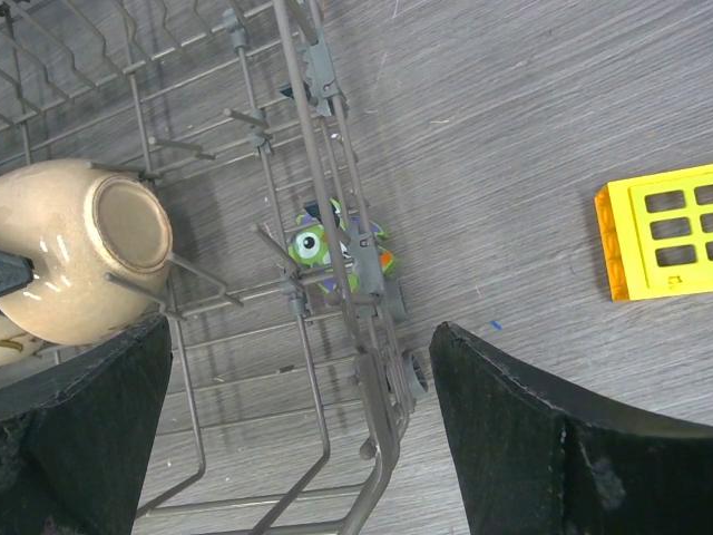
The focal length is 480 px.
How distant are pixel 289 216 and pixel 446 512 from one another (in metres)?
0.219

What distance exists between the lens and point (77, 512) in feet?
0.275

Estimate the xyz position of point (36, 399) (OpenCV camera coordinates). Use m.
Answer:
(-0.056, 0.023, 0.078)

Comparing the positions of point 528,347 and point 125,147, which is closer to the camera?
point 528,347

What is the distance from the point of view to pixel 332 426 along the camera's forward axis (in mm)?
323

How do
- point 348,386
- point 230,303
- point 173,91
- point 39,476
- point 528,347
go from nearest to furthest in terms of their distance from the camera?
point 39,476 < point 528,347 < point 348,386 < point 230,303 < point 173,91

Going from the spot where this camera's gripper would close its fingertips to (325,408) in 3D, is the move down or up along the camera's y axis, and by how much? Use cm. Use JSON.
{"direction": "down", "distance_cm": 7.6}

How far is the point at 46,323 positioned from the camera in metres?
0.253

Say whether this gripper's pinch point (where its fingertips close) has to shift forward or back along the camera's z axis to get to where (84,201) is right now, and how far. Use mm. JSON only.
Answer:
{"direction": "forward", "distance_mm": 103}

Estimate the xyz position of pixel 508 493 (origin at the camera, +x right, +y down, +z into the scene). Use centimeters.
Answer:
(2.9, 4.4, 9.6)

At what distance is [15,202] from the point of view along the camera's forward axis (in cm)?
24.3

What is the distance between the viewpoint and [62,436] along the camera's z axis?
0.259 feet

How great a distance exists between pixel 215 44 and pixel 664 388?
0.381 meters

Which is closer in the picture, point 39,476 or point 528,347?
point 39,476

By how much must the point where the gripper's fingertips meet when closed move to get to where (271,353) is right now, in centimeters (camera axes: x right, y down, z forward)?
(-4.3, 4.1, 18.9)

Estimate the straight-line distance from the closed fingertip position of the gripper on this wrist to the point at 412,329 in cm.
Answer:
17.9

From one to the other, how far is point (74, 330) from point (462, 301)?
0.770ft

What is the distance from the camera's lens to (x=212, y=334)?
1.143 feet

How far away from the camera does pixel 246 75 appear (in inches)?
13.26

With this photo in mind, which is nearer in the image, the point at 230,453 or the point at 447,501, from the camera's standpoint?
the point at 447,501

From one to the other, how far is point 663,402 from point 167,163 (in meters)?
0.368

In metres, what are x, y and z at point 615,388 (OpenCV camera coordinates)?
(0.147, 0.069, 0.289)

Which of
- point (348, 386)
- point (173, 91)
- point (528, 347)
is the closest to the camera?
point (528, 347)

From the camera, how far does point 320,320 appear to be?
331mm

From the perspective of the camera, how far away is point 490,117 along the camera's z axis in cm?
31.9

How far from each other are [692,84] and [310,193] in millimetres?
236

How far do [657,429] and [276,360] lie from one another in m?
0.286
